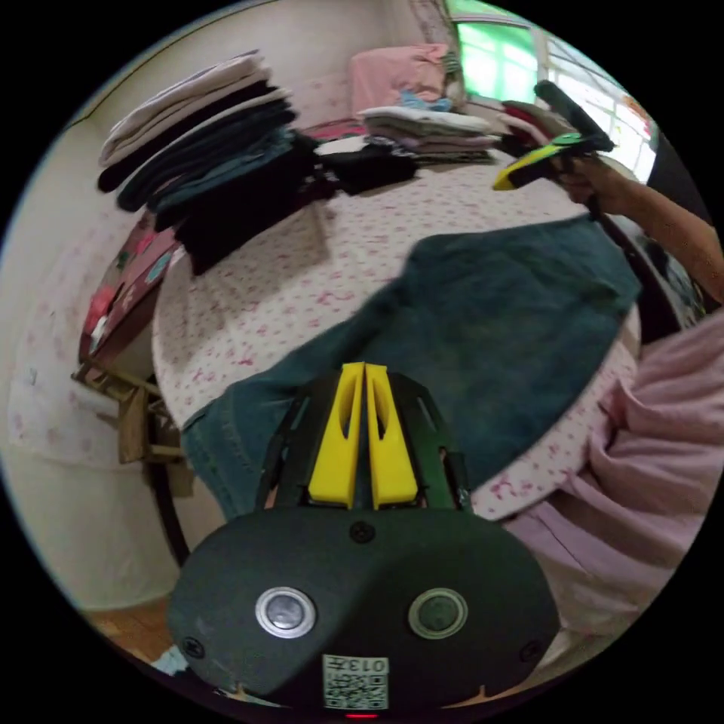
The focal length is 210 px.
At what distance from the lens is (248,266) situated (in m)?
0.341

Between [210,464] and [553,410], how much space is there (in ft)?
1.299

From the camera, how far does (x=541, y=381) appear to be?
193 millimetres

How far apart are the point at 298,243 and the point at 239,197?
17.4 centimetres

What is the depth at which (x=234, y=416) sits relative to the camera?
0.196m

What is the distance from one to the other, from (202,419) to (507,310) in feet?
1.299

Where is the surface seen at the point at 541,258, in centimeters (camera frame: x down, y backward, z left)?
(-17.6, -24.3, -28.5)

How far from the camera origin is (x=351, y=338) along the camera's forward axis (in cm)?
23.0

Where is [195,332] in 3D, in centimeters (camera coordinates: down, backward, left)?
(-6.3, -30.9, 30.5)

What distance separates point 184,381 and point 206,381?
0.203 ft

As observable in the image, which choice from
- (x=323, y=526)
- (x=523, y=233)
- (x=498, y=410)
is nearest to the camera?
(x=323, y=526)

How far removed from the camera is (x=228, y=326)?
0.298 m

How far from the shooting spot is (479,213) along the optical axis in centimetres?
31.6

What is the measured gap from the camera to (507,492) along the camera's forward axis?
173mm

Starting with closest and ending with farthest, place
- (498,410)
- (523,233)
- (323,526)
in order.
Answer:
(323,526) < (498,410) < (523,233)

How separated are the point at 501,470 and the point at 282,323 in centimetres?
32.6

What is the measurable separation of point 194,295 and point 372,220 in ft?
1.287

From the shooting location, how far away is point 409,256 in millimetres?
254

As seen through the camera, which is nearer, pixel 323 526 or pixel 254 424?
pixel 323 526

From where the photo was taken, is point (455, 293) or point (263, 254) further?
point (263, 254)

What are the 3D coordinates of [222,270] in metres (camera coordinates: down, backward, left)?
(-0.202, -0.356, 0.296)

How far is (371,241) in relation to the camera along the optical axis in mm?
313

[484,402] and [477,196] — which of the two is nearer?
[484,402]
